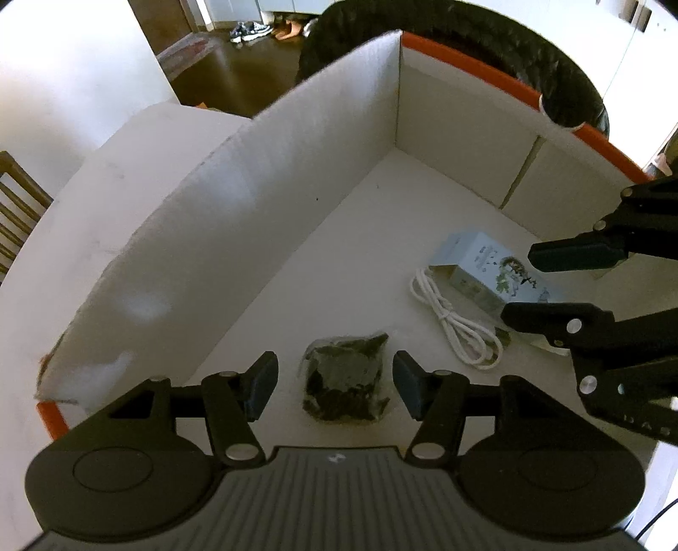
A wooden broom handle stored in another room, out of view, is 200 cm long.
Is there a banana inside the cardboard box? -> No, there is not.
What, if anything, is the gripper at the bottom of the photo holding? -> Nothing
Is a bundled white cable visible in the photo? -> Yes, a bundled white cable is visible.
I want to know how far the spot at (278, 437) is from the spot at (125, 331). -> 9.5 cm
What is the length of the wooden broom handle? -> The wooden broom handle is 200 cm long.
